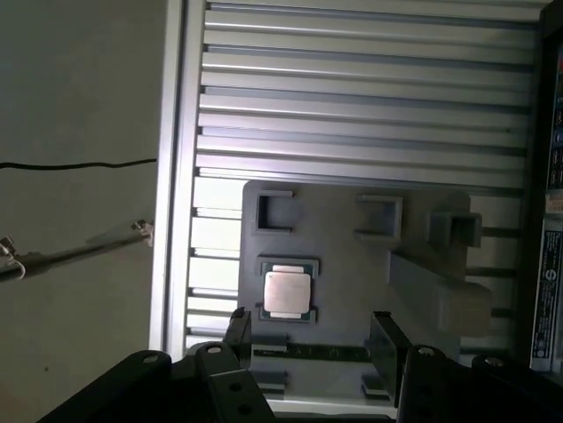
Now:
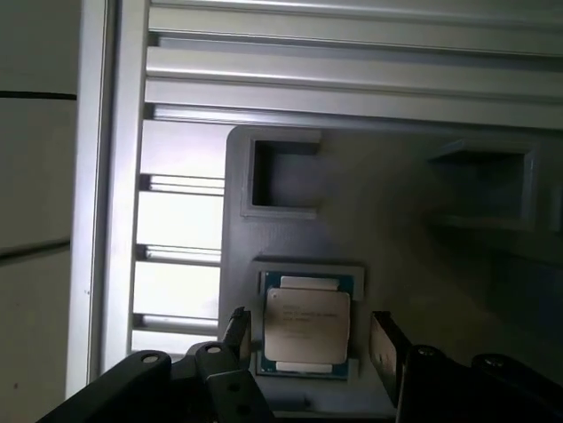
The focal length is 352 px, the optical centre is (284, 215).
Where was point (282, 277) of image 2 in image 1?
[274, 266]
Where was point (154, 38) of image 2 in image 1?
[200, 130]
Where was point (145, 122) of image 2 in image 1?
[195, 178]
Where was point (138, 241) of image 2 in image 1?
[192, 245]
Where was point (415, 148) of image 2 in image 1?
[348, 194]
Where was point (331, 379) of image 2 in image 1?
[301, 322]
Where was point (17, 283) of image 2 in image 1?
[48, 276]
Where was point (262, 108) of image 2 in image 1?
[262, 170]
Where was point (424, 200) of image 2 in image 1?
[353, 222]
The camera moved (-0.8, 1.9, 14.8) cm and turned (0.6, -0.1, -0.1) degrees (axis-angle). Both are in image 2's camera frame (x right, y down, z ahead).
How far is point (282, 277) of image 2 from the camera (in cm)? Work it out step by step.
Same point in image 1: (274, 266)
Lens distortion: small
Without the rotation = (274, 266) rotated by (-0.6, 0.1, 0.1) degrees = (275, 270)
Parallax in x = 275 - 282 = -7 px, too small to triangulate
Estimated depth ≈ 17.7 cm
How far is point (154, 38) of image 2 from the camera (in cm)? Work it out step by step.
Same point in image 1: (200, 130)
Lens distortion: small
Without the rotation = (200, 130) rotated by (-0.6, 0.1, 0.1) degrees = (201, 134)
Parallax in y = 134 - 38 = 96 px
Pixels from centre = 134 - 215 = -81 px
Depth = (focal length × move down - pixels from centre × move ahead) / parallax = (352 × 1.9 - (-81) × 14.8) / 96 = (668.8 - (-1198.8)) / 96 = 1867.6 / 96 = 19.5 cm
